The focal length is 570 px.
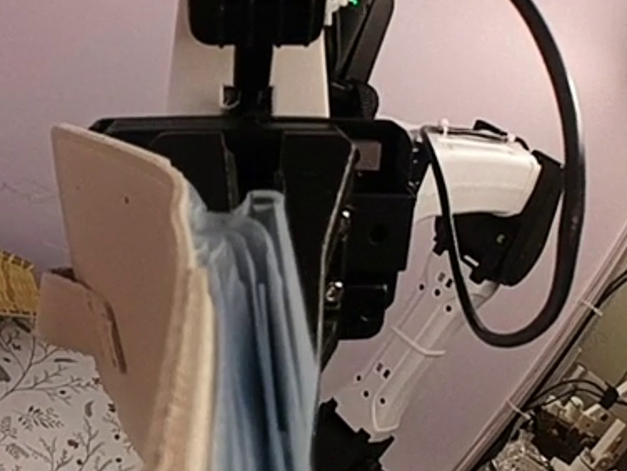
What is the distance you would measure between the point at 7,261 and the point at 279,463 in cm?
71.8

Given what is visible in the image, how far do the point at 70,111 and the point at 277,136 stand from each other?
0.700 meters

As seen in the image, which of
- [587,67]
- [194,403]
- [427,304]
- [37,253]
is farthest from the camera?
[37,253]

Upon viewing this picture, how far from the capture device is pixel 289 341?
2.83 inches

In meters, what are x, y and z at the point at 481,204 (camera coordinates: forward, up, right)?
(0.413, 0.024, 0.125)

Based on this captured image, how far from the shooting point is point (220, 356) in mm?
68

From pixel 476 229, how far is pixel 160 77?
480 mm

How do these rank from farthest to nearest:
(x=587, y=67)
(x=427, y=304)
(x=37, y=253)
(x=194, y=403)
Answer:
(x=37, y=253) → (x=587, y=67) → (x=427, y=304) → (x=194, y=403)

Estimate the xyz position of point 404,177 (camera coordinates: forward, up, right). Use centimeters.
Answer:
(18.0, 1.8, 2.9)

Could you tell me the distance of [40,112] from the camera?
0.750 metres

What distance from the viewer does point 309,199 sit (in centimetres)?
13.1

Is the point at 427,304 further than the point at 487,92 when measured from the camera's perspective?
No

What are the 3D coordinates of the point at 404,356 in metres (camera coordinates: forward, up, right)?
(0.523, -0.113, 0.086)

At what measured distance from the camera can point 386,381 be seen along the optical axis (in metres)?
0.527

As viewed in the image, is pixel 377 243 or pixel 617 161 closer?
pixel 377 243

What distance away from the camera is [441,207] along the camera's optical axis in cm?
36.7

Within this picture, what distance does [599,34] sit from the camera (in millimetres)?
715

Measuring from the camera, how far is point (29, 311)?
607mm

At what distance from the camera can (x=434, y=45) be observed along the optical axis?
728mm

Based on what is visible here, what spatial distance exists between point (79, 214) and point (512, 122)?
718 millimetres

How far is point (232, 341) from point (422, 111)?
71.1cm

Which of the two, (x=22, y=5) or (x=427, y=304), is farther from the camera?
(x=22, y=5)
